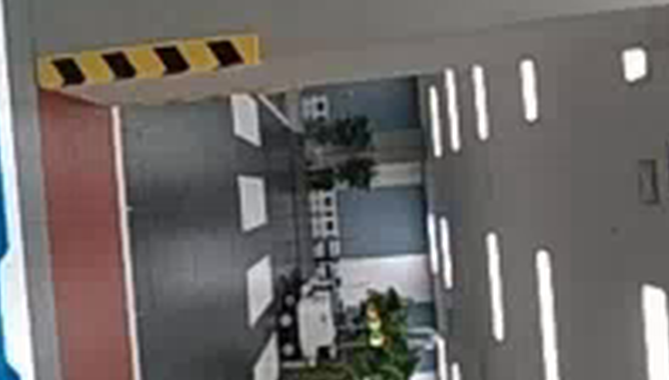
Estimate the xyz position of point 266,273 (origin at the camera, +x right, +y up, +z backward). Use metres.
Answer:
(-0.823, -0.974, -8.618)

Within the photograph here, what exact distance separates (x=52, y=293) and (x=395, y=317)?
8225 millimetres

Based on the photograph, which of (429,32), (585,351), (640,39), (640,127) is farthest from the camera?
(585,351)

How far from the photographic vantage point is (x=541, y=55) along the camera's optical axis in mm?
3015

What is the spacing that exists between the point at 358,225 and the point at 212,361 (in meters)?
5.92

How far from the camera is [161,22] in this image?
246.9cm

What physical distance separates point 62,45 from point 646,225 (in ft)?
11.31

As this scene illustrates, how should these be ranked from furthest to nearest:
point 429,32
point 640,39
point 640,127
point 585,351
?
point 585,351 > point 640,127 > point 640,39 > point 429,32

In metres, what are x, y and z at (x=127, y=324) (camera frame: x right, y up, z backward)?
(-0.987, -0.638, -3.391)

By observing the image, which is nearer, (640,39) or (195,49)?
(195,49)

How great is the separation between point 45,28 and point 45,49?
0.07 metres

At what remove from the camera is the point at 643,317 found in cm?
468.7

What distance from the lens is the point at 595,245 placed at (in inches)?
212.62

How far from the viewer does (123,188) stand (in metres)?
3.54

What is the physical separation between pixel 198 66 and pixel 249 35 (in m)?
0.20

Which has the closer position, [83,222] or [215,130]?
[83,222]

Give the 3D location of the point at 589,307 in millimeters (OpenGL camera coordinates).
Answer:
(1816, -858, -5726)

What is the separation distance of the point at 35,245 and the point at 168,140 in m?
2.19

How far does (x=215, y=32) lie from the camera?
2462mm

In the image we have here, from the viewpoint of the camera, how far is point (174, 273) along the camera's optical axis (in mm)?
4375

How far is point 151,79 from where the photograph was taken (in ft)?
8.63

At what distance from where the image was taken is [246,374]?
654.7 cm

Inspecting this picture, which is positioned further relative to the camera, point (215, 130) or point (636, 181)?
point (215, 130)
